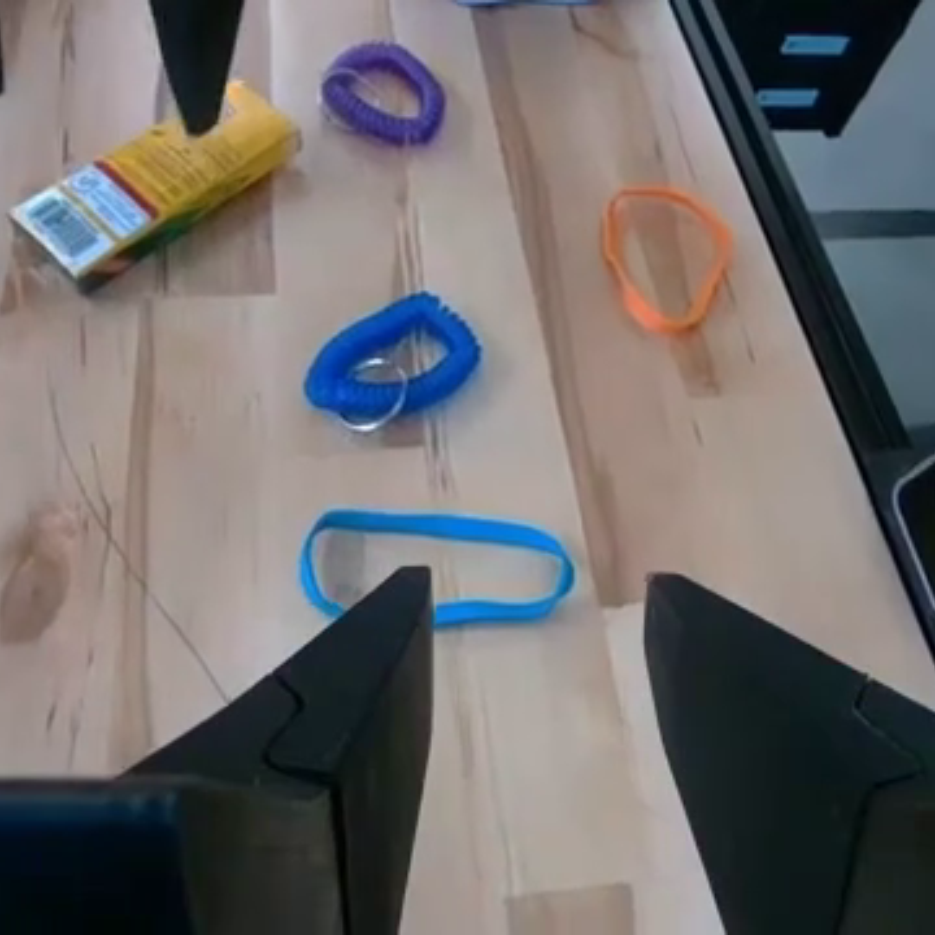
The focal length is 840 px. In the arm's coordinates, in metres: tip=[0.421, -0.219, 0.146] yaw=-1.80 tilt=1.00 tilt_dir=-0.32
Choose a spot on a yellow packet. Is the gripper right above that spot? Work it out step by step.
Yellow packet: at (136, 196)
Where the gripper would land: (436, 845)
Error right in the image ~ -0.109 m
Error up in the image ~ 0.193 m
Image right, in the arm's axes = (cos(yaw), sin(yaw)) = (cos(-1.80), sin(-1.80)) = (-0.227, -0.974)
Image up, in the arm's axes = (-sin(yaw), cos(yaw)) = (0.974, -0.227)
Move = error right * image right + error up * image up = -0.109 * (-0.227, -0.974) + 0.193 * (0.974, -0.227) = (0.213, 0.062) m
Target = tip + move = (0.421, -0.219) + (0.213, 0.062) = (0.634, -0.157) m
Length of the move = sqrt(0.213**2 + 0.062**2) = 0.222 m
Lined up (within 0.02 m)? 0.222 >= 0.02, so no
